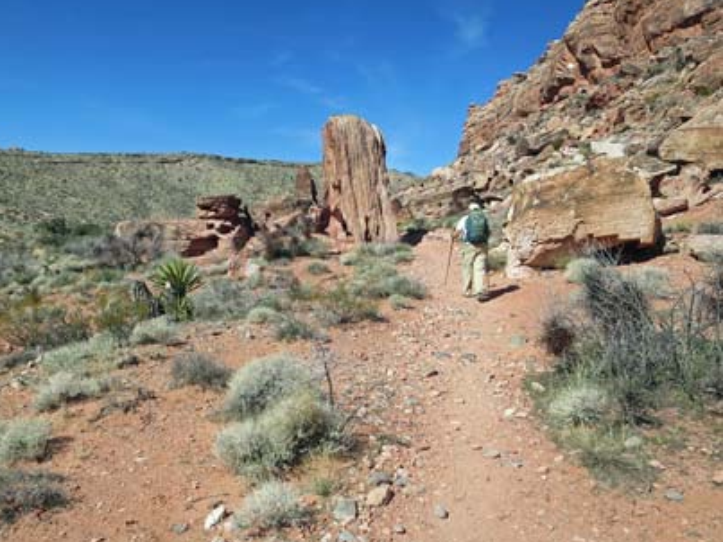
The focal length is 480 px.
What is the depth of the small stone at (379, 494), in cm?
356.2
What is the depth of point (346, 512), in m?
3.445
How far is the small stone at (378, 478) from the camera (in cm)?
376.0
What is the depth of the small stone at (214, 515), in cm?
355.9
